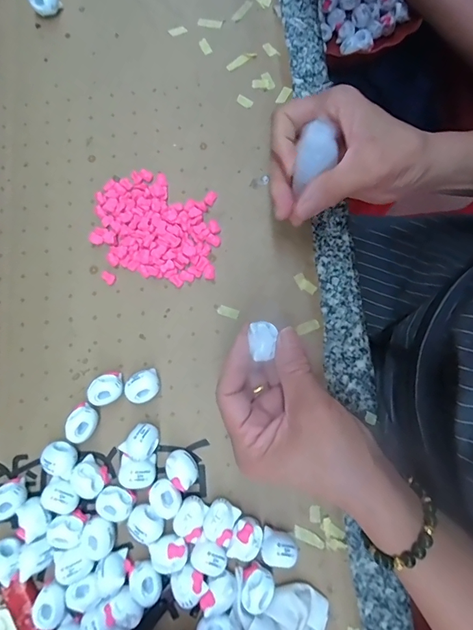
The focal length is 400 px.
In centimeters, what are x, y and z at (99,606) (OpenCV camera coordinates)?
(-9.1, 19.2, 29.6)

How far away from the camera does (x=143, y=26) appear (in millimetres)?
338

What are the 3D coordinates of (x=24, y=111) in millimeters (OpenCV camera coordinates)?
(-191, -186, 342)

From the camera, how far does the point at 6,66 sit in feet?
1.14

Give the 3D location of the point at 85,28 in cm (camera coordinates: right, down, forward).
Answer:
(-14.1, -26.9, 34.3)

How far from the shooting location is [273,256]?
0.32 meters

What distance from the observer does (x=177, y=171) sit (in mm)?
327

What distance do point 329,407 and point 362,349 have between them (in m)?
0.10

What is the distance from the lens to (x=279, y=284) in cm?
31.6

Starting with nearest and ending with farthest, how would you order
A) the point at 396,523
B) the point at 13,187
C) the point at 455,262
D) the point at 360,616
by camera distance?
the point at 396,523
the point at 360,616
the point at 13,187
the point at 455,262

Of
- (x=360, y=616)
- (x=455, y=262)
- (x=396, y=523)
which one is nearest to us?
(x=396, y=523)

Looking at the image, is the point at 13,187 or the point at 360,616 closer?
the point at 360,616

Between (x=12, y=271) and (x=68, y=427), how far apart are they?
0.456 ft

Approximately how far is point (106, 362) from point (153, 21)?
12.15 inches

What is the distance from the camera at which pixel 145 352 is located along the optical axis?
0.32 meters

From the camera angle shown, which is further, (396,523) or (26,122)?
(26,122)

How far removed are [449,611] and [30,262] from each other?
384 mm

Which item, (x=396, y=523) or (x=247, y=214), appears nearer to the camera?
(x=396, y=523)

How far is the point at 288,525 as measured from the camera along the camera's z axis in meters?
0.31

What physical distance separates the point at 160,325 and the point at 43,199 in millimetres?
152

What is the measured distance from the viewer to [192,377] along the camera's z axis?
318 millimetres

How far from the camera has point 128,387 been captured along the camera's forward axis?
0.30 m

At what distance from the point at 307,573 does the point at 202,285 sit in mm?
221
